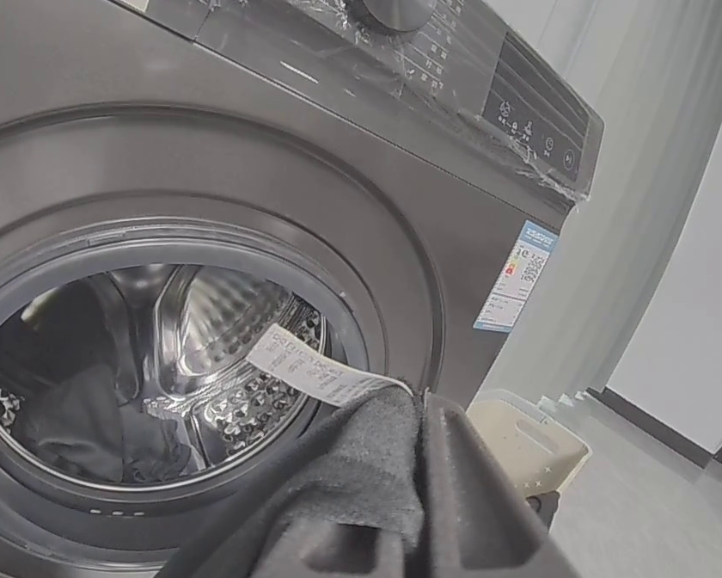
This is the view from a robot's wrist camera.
I'd like the distance from the camera to pixel [622, 271]. Tell me briefly.
1824 mm.
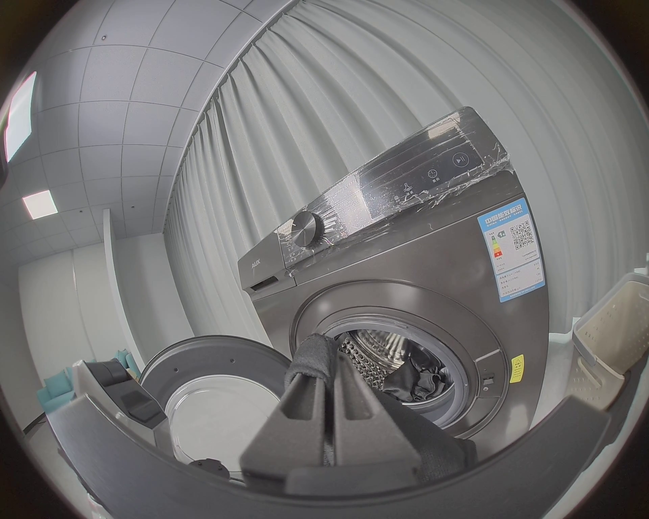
I'd like the distance from the camera to pixel [194, 232]. Tell me briefly.
1872 mm.
